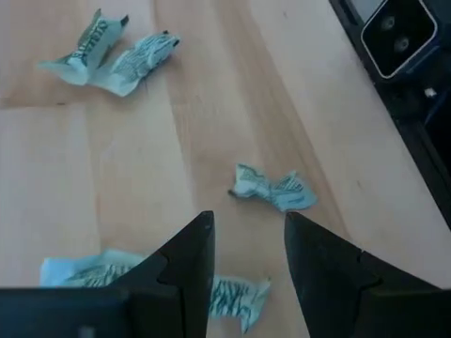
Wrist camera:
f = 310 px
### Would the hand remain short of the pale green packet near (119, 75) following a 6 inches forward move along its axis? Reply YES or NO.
NO

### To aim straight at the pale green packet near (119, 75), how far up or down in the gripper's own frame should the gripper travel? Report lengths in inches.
Up by 1.9 inches

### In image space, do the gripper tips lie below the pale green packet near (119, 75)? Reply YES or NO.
YES

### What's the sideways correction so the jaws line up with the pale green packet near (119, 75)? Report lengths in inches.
Left by 2.7 inches

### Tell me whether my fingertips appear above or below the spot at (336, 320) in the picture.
Above

